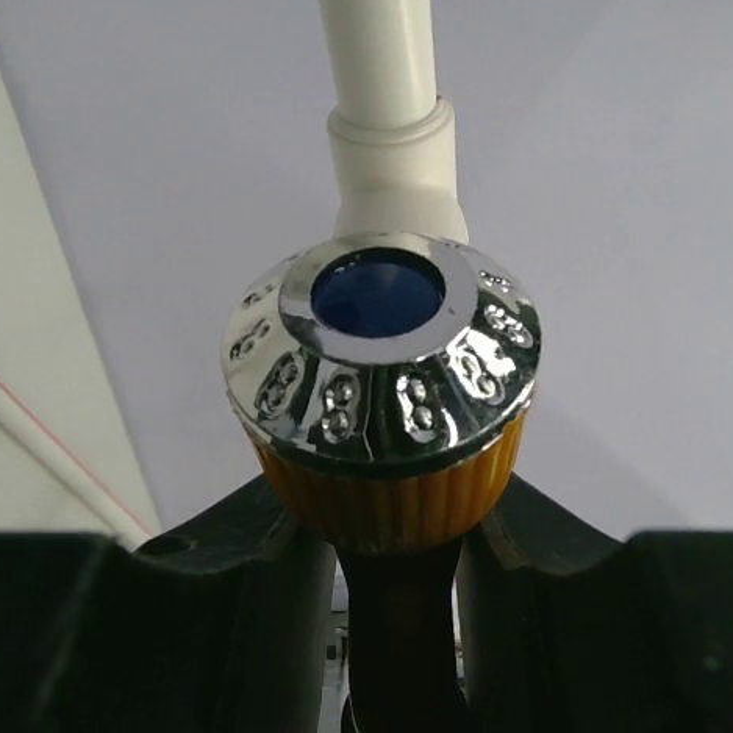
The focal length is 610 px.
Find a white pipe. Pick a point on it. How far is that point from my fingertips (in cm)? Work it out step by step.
Where the fingertips would meet: at (393, 431), depth ~ 14.9 cm
White pipe: at (377, 22), depth ~ 12.6 cm
Forward = object depth - fingertip depth = 12.6 - 14.9 = -2.3 cm
Right of the fingertips ~ -0.3 cm
Down from the fingertips ~ -8.7 cm
Total distance = sqrt(forward**2 + right**2 + down**2) = sqrt((-2.3)**2 + (-0.3)**2 + (-8.7)**2) = 9.0 cm
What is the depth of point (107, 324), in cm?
70.8
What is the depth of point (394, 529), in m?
0.079
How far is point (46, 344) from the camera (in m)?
0.623
